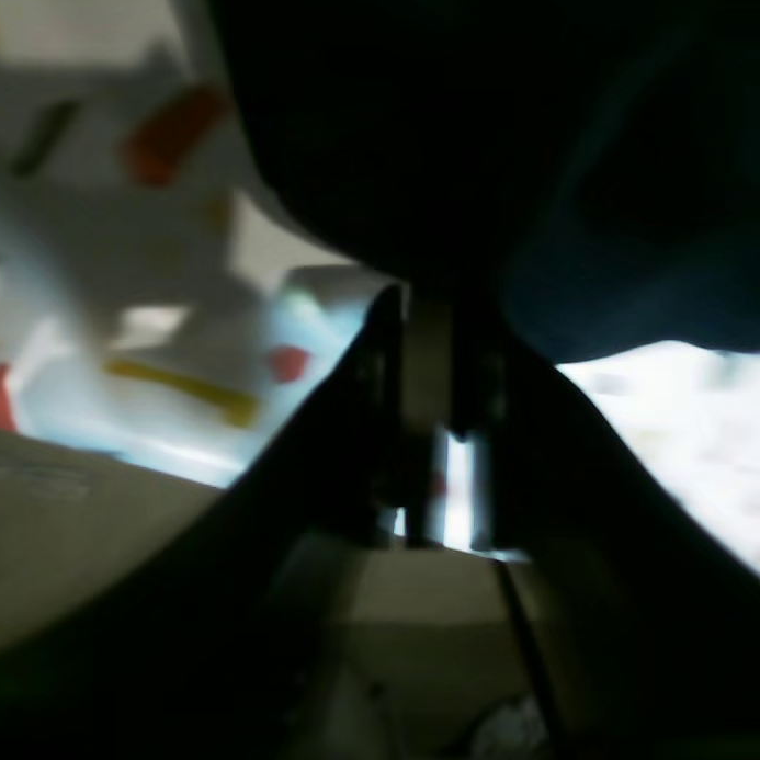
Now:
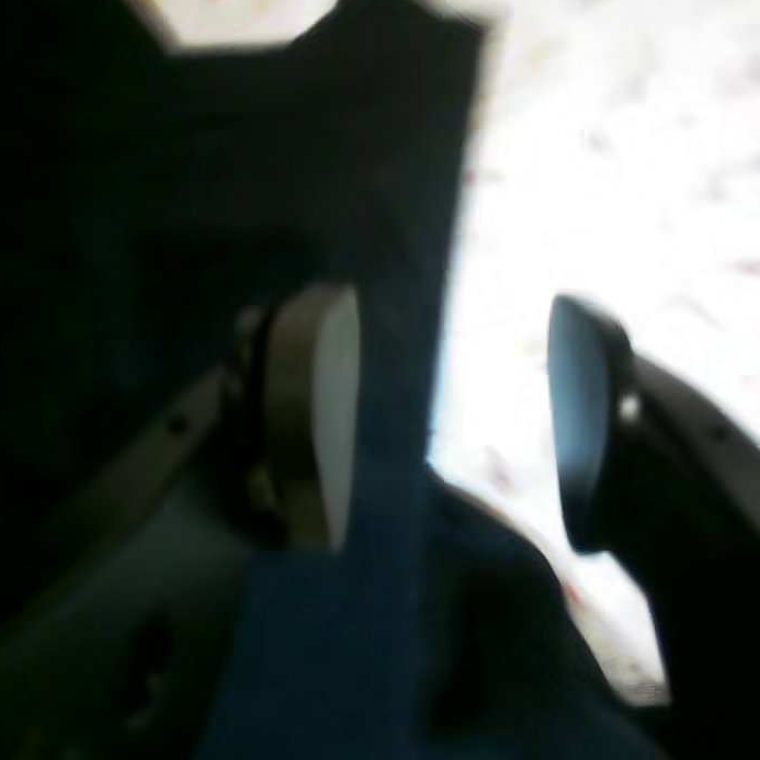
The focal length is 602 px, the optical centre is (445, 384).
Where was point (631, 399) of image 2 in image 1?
moved
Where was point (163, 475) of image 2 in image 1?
on the gripper
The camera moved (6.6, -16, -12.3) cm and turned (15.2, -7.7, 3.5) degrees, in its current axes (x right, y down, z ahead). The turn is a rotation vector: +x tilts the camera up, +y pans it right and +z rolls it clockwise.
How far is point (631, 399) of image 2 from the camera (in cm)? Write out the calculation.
In image 1: it moved, so can't triangulate
Depth ~ 8.4 cm
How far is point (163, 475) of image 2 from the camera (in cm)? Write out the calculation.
In image 1: it moves with the camera, so can't triangulate
Depth ~ 7.2 cm
